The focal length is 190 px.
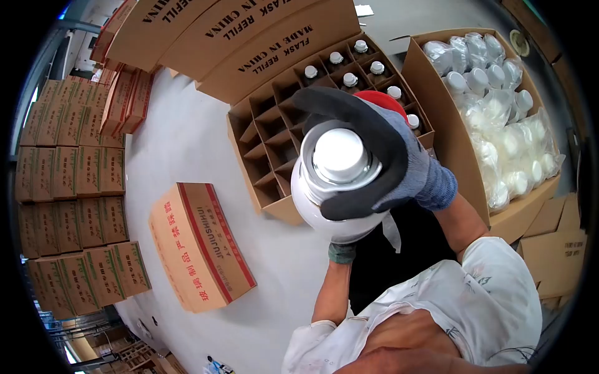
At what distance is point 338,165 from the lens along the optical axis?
5.65 inches

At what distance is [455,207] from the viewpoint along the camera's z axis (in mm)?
179

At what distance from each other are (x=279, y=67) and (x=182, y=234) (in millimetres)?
888

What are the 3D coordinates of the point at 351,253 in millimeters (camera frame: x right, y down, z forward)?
(98, 127, 334)

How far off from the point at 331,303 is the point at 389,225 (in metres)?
0.411

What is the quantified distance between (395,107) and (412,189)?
464 mm

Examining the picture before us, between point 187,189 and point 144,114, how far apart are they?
1.758m

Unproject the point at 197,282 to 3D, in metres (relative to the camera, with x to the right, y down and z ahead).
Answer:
(-0.508, 0.483, 0.764)

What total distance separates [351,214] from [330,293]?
295 mm

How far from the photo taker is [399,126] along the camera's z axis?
0.125 meters

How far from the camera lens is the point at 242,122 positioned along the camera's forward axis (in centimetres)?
75.5

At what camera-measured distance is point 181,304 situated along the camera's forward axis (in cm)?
88.1

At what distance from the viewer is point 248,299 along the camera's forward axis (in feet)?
3.439

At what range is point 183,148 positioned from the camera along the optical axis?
4.131 ft

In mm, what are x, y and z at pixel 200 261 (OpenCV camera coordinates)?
(-469, 356, 766)

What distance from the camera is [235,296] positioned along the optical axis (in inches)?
31.57

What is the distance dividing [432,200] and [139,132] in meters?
2.817

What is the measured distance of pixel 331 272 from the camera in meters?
0.349
